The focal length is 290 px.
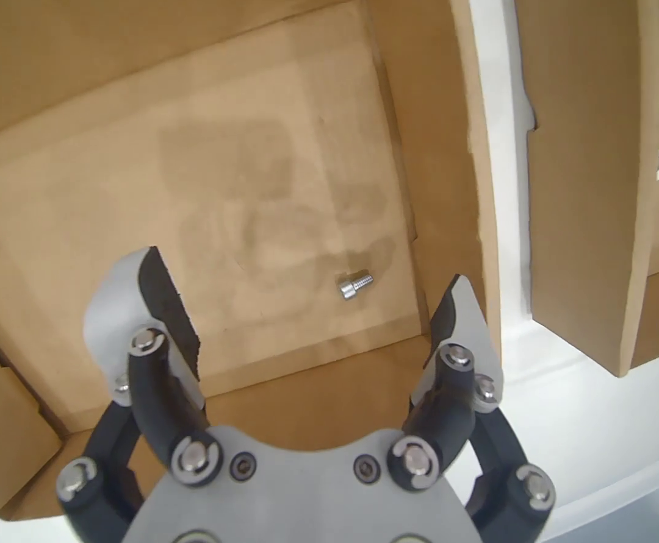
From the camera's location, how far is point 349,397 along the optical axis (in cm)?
18.5

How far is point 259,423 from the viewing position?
0.18 meters

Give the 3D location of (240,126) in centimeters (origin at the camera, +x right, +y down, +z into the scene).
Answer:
(-4.7, -7.7, 14.8)

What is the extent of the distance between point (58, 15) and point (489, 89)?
204mm

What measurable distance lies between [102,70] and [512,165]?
22.9 cm

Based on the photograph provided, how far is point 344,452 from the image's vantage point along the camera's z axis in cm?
6.3

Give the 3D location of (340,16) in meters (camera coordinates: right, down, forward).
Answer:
(0.006, -0.126, 0.137)

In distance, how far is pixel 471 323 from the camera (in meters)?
0.10

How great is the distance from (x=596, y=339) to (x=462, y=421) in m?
0.15

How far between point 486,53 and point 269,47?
117 millimetres

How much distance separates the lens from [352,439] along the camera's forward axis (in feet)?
0.53

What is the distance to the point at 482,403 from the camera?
3.26 inches

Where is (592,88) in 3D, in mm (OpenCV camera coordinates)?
(117, -81, 126)

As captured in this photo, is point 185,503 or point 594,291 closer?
point 185,503

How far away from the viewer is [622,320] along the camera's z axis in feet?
0.49

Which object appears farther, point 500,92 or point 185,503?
point 500,92

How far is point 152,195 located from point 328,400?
0.531 feet

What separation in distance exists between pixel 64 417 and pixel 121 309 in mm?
209

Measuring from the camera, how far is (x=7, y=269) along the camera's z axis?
0.15 m

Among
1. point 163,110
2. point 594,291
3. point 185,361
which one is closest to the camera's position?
point 185,361

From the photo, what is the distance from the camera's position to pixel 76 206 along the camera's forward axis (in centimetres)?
14.8

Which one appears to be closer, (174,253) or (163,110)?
(163,110)

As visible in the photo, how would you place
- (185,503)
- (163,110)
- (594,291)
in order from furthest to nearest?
(594,291)
(163,110)
(185,503)
